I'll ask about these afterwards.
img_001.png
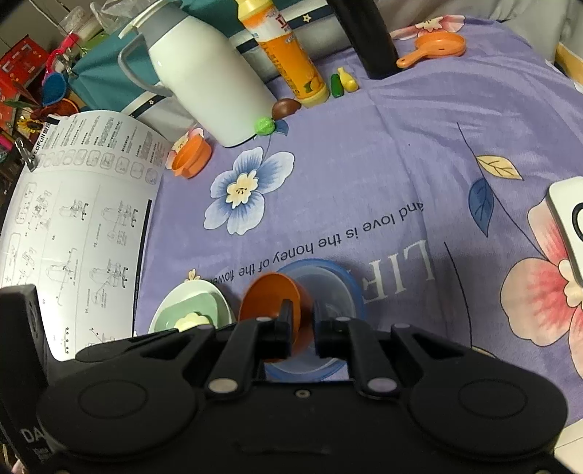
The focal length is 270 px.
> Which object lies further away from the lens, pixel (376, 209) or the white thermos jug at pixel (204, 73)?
the white thermos jug at pixel (204, 73)
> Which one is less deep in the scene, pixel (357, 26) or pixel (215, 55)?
pixel (357, 26)
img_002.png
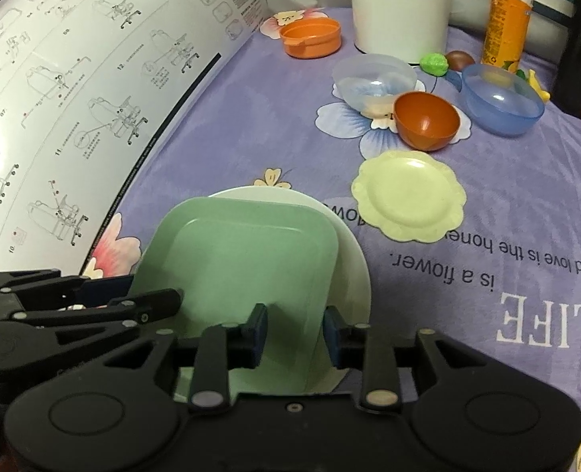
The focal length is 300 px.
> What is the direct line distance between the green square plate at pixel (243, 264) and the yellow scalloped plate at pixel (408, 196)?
about 14.5 cm
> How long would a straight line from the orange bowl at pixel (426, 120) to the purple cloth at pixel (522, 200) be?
about 12.2 cm
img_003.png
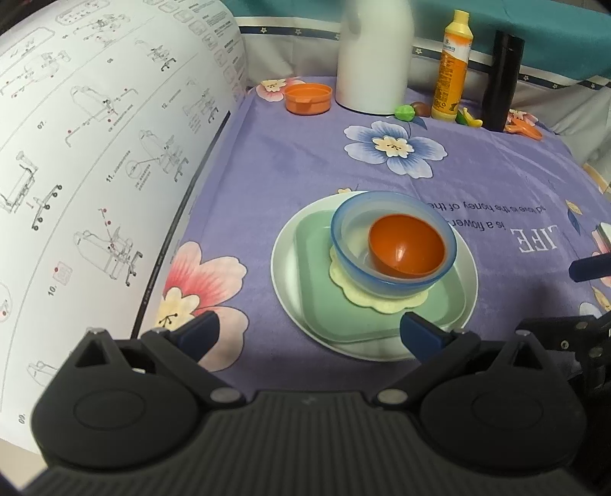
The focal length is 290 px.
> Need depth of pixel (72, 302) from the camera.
about 19.7 cm
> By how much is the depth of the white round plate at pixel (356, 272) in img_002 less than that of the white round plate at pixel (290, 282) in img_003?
4.6 cm
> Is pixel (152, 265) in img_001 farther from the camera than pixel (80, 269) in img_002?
yes
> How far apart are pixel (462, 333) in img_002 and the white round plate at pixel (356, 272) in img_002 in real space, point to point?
about 9.0 cm
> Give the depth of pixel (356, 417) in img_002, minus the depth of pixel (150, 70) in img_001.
-42.8 cm
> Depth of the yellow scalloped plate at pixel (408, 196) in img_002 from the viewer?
about 23.0 cm
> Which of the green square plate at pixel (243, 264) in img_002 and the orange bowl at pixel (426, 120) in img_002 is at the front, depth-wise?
the green square plate
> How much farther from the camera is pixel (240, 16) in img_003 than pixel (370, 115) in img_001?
16.5 cm
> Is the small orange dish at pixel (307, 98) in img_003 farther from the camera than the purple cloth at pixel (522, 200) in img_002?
yes
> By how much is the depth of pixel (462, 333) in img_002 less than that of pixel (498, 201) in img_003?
15.4 cm
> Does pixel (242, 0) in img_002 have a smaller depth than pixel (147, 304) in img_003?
no
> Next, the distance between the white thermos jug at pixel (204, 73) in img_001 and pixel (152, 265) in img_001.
about 34.9 cm
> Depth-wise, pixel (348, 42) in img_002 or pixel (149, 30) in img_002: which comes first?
pixel (149, 30) in img_002
